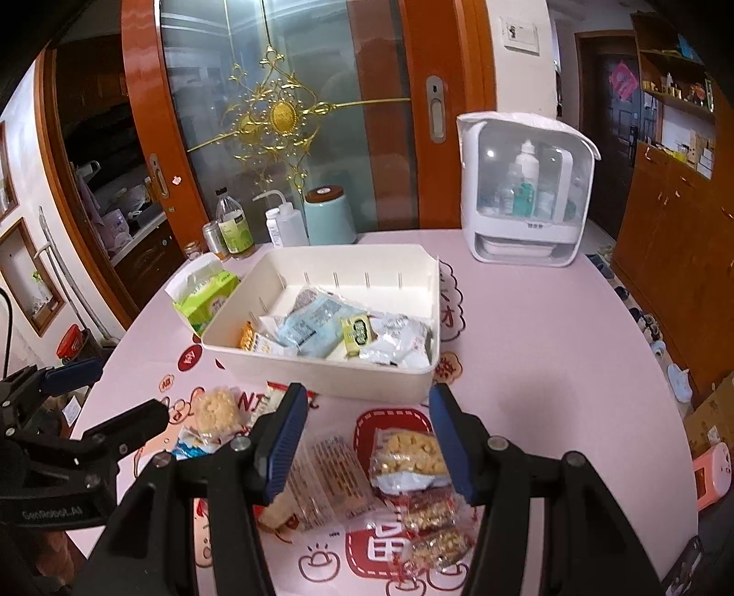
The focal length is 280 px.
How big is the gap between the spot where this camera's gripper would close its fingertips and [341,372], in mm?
178

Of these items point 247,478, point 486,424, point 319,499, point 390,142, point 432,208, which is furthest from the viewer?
point 432,208

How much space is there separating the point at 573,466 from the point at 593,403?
344 mm

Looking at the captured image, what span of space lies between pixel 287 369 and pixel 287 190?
53.5cm

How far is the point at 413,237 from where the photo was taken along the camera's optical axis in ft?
2.126

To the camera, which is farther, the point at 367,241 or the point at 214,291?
the point at 367,241

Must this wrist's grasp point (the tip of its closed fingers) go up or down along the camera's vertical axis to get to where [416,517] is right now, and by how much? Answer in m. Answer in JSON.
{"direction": "down", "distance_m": 0.152}

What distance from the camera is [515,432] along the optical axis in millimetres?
286

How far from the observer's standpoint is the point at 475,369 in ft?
1.194

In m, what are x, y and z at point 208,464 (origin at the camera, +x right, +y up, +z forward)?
(-0.052, -0.048, 0.071)

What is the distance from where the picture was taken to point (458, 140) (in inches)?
20.57

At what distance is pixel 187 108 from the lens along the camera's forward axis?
0.473 metres

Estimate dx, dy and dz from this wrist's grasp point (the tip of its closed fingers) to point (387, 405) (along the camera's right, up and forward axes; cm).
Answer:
(2.4, -7.8, 21.3)

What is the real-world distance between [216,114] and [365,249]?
1.840 ft

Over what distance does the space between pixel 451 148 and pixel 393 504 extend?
0.670 m

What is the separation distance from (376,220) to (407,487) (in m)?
0.647

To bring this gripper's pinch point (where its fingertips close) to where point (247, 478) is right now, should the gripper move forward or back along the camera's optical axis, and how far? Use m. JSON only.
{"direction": "back", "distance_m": 0.062}

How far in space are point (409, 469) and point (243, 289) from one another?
37.1 centimetres

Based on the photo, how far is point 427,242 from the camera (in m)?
0.621

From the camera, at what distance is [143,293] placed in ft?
3.916

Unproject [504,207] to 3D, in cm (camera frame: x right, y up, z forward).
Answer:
(25.8, 20.4, 45.5)

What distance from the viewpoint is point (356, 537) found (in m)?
0.225

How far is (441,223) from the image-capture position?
678 mm

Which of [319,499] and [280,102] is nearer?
[319,499]

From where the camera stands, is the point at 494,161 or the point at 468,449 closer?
the point at 468,449

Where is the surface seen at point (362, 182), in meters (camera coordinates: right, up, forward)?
(-0.014, 0.335, 0.649)

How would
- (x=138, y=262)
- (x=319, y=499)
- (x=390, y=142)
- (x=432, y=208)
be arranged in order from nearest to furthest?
1. (x=319, y=499)
2. (x=390, y=142)
3. (x=432, y=208)
4. (x=138, y=262)
